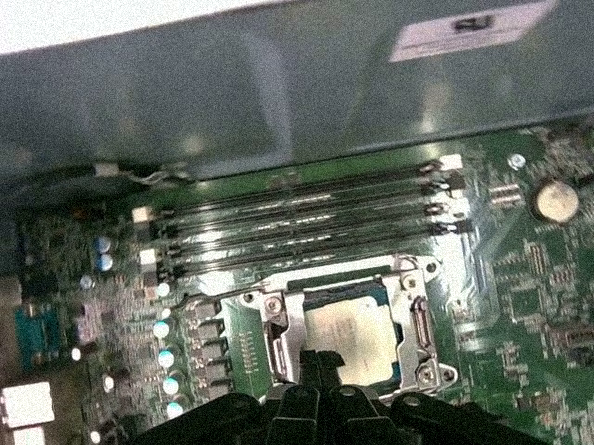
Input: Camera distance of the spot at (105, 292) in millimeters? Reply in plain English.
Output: The estimated depth of the spot at (105, 292) from the camera is 191 millimeters.
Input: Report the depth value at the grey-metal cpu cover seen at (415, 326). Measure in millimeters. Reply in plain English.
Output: The grey-metal cpu cover seen at (415, 326) sits 182 millimeters from the camera.
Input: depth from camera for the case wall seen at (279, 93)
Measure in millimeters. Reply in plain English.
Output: The camera is separated from the case wall seen at (279, 93) by 98 millimeters.
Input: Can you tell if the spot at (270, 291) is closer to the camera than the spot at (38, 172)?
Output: No.
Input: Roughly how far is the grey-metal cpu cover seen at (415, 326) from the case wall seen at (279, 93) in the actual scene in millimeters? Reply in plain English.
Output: The real-world distance between the grey-metal cpu cover seen at (415, 326) and the case wall seen at (279, 93) is approximately 136 millimeters.
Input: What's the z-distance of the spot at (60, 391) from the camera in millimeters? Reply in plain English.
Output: The z-distance from the camera to the spot at (60, 391) is 169 millimeters.
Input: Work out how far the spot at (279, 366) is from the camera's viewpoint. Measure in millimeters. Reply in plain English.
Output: The depth of the spot at (279, 366) is 183 millimeters.
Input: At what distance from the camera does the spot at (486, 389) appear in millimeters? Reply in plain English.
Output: The depth at the spot at (486, 389) is 187 millimeters.
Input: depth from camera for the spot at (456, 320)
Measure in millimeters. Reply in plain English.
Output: The spot at (456, 320) lies at roughly 187 millimeters from the camera.
